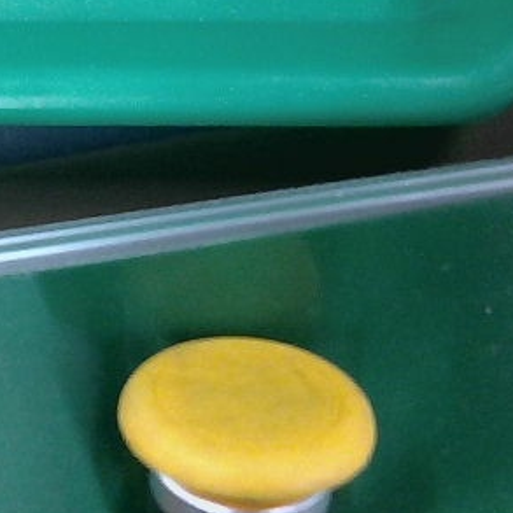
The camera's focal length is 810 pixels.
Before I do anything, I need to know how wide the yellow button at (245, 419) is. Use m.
The physical width of the yellow button at (245, 419) comes out to 0.040 meters.
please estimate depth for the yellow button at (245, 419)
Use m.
The distance between the lens and the yellow button at (245, 419) is 0.126 meters.
